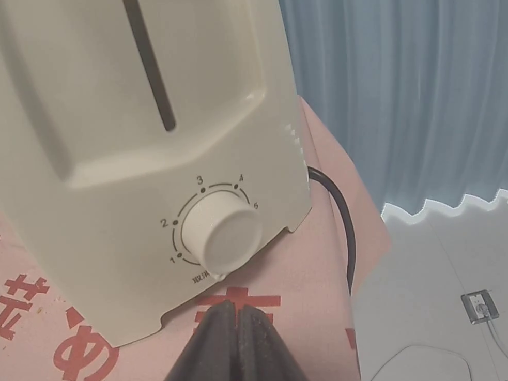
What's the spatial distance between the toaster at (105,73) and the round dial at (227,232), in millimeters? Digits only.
63
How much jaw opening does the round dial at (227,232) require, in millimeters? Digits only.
26
